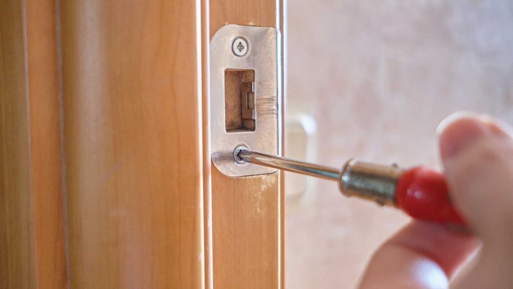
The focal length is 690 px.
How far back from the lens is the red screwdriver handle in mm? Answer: 204
